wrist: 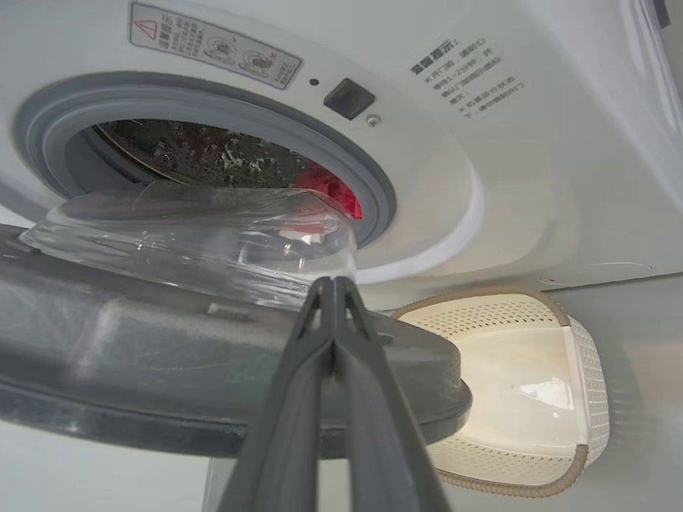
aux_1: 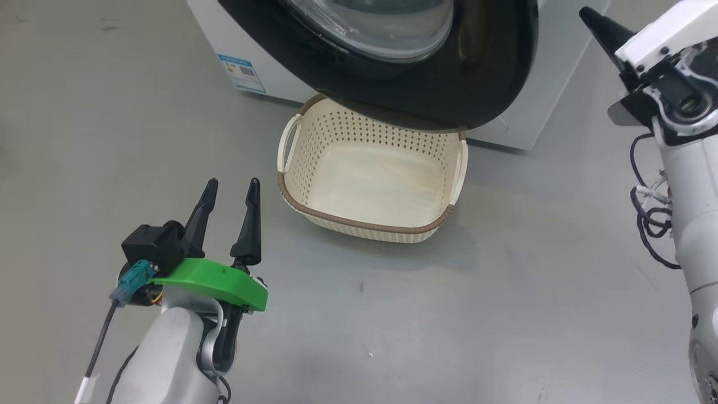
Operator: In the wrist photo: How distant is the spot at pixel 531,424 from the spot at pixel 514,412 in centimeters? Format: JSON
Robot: {"value_cm": 2.4}
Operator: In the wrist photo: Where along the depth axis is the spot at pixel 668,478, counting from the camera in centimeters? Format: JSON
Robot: {"value_cm": 34.1}
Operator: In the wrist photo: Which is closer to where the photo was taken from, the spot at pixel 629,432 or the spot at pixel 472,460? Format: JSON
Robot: {"value": "spot at pixel 629,432"}
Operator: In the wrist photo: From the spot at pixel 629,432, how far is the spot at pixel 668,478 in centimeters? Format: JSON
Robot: {"value_cm": 4.9}
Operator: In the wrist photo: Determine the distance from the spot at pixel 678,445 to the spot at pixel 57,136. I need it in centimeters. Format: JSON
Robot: {"value_cm": 60.8}
